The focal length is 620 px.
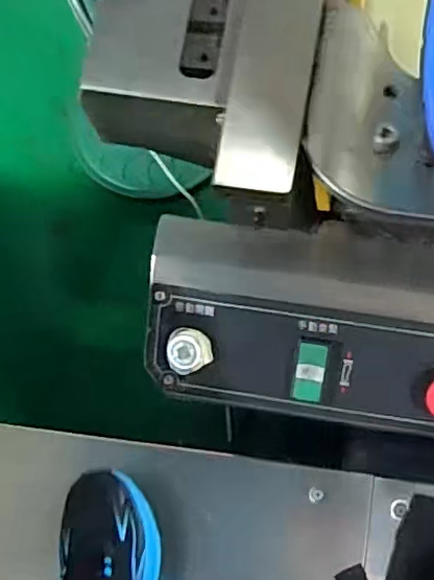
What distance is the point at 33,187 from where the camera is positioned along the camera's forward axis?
171.0 centimetres

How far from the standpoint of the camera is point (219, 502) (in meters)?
0.663

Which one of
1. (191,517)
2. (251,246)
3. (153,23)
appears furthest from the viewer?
(191,517)

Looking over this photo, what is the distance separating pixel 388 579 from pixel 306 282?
324 millimetres

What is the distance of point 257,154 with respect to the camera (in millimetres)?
458

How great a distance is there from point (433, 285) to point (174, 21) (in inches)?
12.12

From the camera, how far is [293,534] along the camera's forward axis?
0.639m

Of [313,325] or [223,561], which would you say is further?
[223,561]

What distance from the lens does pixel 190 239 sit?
1.900 feet

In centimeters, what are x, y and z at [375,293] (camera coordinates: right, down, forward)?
(15.0, 0.4, 58.1)

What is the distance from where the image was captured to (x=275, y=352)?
1.774 feet

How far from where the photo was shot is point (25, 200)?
67.04 inches

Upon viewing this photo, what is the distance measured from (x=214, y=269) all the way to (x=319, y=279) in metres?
0.101

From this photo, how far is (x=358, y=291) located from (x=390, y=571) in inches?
11.75

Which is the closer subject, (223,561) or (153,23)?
(153,23)

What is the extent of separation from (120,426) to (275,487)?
1.780ft

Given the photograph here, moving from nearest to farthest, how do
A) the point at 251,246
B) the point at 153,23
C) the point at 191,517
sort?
the point at 153,23 → the point at 251,246 → the point at 191,517

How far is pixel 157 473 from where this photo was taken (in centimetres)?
67.4

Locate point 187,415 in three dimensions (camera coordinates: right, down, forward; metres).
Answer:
(-0.056, 0.240, 1.169)

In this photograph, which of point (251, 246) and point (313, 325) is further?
point (251, 246)

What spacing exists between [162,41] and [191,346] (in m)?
0.238

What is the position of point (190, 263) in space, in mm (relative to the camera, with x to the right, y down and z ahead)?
(-22, -21, 572)

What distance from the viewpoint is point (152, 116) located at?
535 mm
